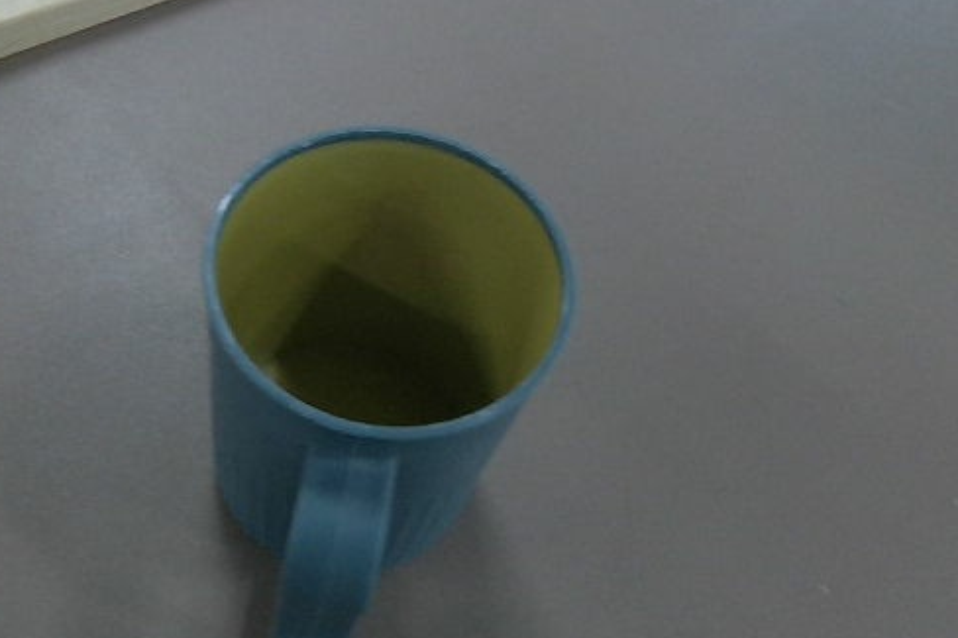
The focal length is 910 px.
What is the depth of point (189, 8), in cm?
38.7
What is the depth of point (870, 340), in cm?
33.1
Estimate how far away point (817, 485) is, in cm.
29.1
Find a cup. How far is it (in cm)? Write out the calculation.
Position in the image: (387, 273)
Edge pixels: (240, 523), (467, 149)
Span in pixels = sqrt((467 - 240)**2 + (523 - 149)**2) = 437 px
Physical span ~ 11.5 cm
Distance = focal length * physical span / span in pixels = 910 * 11.5 / 437 = 23.9 cm
